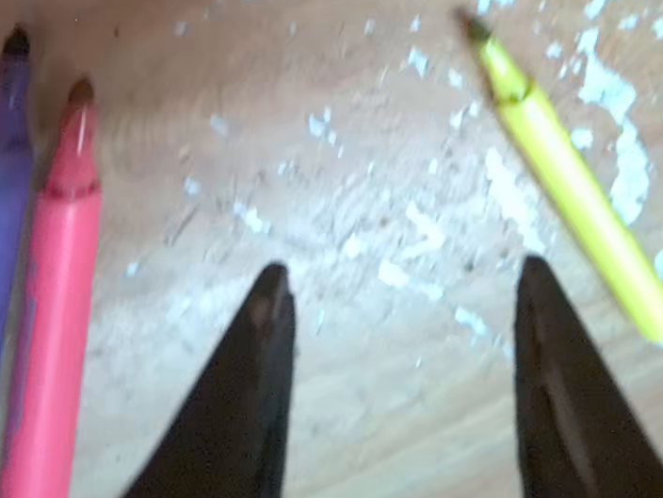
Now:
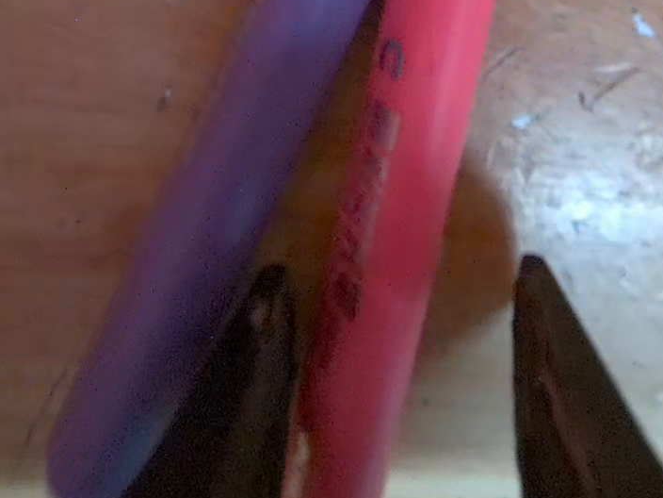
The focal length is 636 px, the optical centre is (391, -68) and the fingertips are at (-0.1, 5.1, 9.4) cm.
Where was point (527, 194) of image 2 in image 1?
[148, 309]
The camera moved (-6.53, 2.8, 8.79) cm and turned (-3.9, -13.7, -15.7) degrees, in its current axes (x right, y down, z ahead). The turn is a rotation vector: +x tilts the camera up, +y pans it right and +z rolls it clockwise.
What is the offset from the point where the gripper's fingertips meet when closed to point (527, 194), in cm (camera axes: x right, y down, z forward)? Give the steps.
In image 1: (148, 309)
Lens distortion: small
Corrected for the turn = (148, 309) rotated by (3.9, 13.7, 15.7) degrees = (238, 177)
Disparity in x = 238 - 527 = -289 px
Pixels from centre = 238 - 391 = -153 px
Depth = (focal length * move right - pixels from centre * move ahead) / disparity = (636 * (-6.53) - (-153) * 8.79) / (-289) = (-4153.08 - (-1344.87)) / (-289) = -2808.21 / (-289) = 9.7 cm
Right of the camera ~ 2.1 cm
Down from the camera ~ 3.7 cm
Offset = (right, down, depth) - fingertips = (2.1, 3.7, 9.7) - (-0.1, 5.1, 9.4) = (2.2, -1.4, 0.3) cm
Would the fingertips close on that exact spot? maybe
